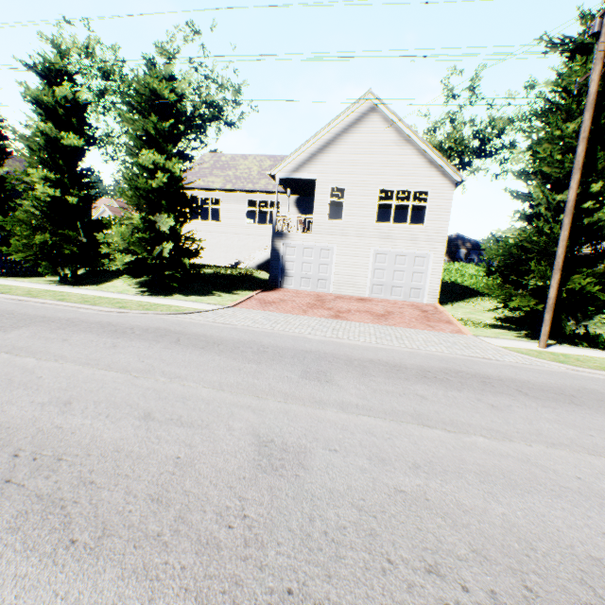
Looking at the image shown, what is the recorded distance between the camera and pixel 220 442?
12.4ft

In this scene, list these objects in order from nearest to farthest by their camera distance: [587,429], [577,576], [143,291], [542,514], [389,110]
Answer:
1. [577,576]
2. [542,514]
3. [587,429]
4. [143,291]
5. [389,110]

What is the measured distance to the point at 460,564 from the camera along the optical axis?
2.47 m

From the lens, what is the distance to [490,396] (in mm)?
5957

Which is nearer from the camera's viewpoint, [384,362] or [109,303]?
[384,362]

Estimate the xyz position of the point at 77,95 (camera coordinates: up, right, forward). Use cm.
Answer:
(1024, -1117, 1499)

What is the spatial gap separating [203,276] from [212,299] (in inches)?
154

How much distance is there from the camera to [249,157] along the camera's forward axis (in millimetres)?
28250

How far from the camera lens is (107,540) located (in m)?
2.43

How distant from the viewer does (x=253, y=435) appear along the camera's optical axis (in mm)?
4008

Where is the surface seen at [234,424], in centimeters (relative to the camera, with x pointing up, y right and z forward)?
(-171, -94, 421)

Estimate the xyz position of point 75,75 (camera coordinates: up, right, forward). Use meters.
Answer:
(11.91, -11.91, 15.84)

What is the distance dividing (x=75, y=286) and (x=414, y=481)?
18.2 metres

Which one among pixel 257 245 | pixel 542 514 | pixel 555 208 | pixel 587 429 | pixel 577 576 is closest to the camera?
pixel 577 576

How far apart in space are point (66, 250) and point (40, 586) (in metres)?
17.0

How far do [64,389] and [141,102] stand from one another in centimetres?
1463

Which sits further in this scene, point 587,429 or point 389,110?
point 389,110

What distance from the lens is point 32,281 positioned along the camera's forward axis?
16.5 m

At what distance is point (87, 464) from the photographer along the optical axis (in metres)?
3.23

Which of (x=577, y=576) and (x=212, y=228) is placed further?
(x=212, y=228)

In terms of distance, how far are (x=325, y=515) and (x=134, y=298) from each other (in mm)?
13089

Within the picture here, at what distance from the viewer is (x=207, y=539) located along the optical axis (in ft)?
8.23

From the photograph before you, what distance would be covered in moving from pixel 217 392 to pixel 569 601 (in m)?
4.53
